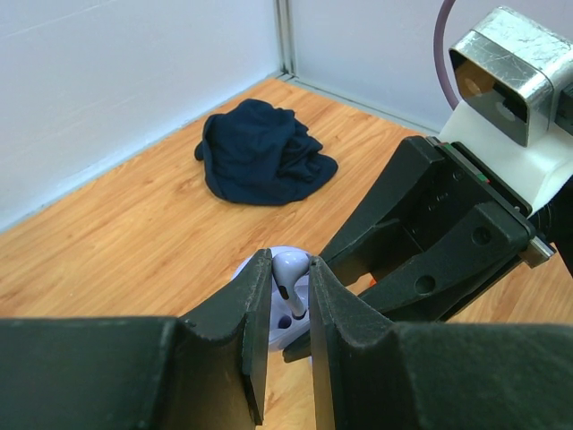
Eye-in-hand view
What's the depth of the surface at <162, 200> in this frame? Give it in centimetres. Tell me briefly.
I'd say 57.7 centimetres.
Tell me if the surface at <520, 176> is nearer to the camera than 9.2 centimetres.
No
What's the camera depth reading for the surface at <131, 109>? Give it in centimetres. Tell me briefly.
Around 65.2 centimetres.
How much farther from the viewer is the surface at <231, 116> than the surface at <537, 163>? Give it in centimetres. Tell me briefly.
My estimate is 38.9 centimetres.
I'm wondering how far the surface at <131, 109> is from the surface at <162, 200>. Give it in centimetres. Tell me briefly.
Straight line: 20.9 centimetres.
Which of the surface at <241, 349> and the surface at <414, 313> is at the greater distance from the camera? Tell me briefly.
Farther: the surface at <414, 313>
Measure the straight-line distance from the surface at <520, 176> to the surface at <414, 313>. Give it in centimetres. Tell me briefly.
Best guess: 8.1 centimetres.
